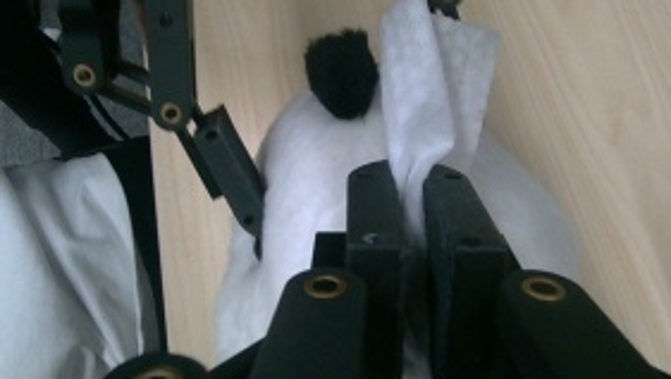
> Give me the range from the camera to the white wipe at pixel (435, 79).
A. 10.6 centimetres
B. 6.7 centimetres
A
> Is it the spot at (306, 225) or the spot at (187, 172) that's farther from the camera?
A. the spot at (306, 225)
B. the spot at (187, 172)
B
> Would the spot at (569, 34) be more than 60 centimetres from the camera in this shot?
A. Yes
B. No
B
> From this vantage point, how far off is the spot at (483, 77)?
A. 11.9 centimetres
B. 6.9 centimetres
A
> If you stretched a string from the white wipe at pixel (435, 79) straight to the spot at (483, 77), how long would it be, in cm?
2.0 centimetres
